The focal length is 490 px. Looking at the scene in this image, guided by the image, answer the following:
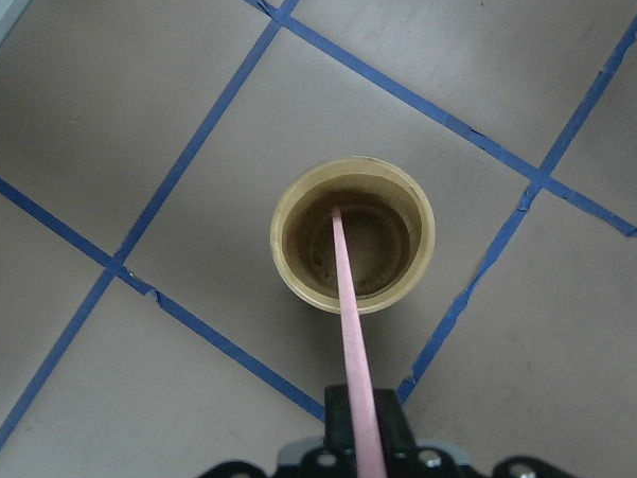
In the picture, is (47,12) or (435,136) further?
(47,12)

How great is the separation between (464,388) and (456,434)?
0.110 ft

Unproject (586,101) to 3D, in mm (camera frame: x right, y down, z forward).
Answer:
(204, -105, 368)

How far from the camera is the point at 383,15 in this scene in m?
0.387

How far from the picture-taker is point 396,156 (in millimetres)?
377

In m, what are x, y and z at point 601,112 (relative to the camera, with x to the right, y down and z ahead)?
(0.214, -0.096, 0.366)

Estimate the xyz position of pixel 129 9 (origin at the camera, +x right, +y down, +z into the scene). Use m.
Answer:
(-0.156, -0.190, 0.407)

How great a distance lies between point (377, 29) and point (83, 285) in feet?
1.014

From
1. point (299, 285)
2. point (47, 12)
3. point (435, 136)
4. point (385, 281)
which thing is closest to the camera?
point (299, 285)

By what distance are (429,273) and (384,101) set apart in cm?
13.9

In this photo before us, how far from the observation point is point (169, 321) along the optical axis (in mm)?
382

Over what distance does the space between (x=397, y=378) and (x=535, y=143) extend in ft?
0.676

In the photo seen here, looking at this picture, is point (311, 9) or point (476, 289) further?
point (311, 9)

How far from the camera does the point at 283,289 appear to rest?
0.376 m

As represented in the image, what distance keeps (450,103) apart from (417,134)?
3.5cm

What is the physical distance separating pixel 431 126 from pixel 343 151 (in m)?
0.070

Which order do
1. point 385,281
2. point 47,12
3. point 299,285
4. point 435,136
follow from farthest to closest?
point 47,12 > point 435,136 > point 385,281 > point 299,285

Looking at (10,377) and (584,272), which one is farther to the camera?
(10,377)

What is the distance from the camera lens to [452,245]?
36.8 centimetres

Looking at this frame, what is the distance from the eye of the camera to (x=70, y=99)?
0.405 m

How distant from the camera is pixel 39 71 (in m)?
0.409

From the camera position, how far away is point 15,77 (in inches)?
16.18

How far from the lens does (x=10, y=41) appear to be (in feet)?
1.358
